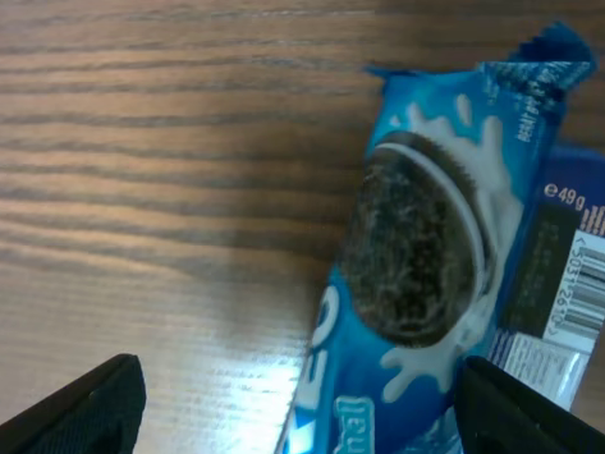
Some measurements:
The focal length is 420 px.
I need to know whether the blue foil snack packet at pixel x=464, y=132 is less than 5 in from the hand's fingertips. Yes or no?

yes

